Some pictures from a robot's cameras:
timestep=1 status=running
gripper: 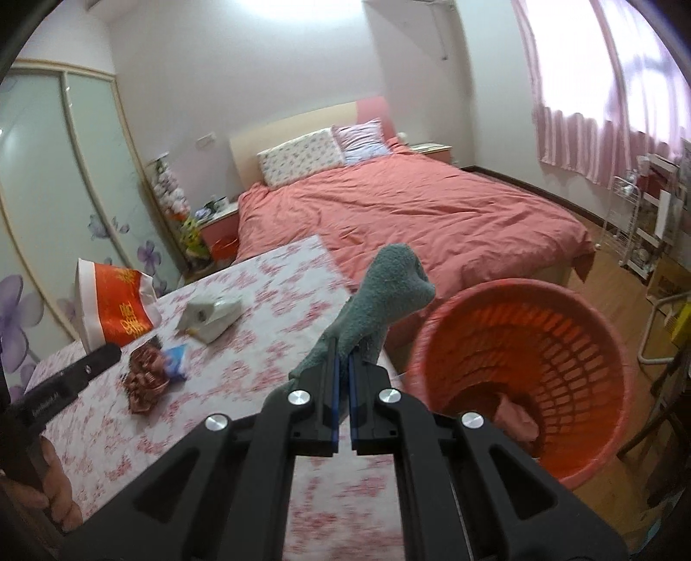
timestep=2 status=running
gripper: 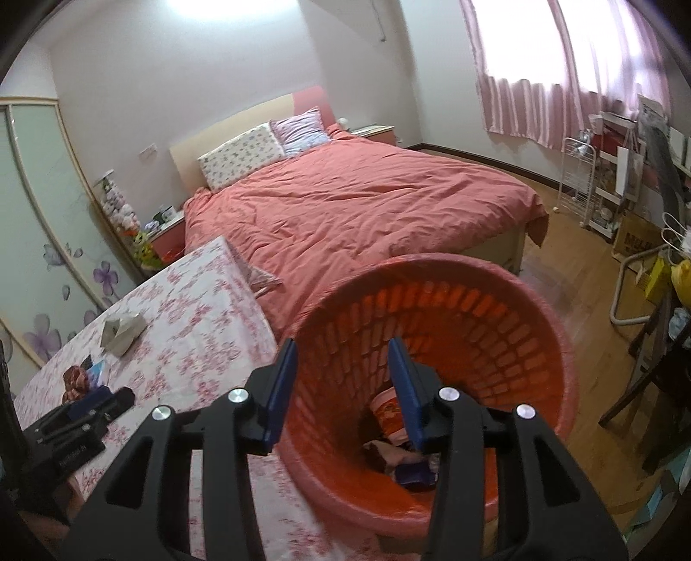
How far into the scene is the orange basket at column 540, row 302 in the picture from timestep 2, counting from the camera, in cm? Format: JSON {"answer_cm": 20.2}
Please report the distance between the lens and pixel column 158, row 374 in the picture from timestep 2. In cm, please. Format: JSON {"answer_cm": 24.8}
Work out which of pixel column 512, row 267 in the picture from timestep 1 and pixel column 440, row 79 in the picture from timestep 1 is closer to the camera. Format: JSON {"answer": "pixel column 512, row 267 in the picture from timestep 1"}
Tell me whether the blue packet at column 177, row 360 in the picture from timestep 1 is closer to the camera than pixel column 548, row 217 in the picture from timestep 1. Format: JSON {"answer": true}
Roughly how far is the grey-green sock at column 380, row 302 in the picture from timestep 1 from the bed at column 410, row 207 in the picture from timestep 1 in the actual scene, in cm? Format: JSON {"answer_cm": 115.0}
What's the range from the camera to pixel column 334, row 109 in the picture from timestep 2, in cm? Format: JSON {"answer_cm": 221.8}
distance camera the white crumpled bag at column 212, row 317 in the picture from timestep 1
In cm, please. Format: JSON {"answer_cm": 33.6}
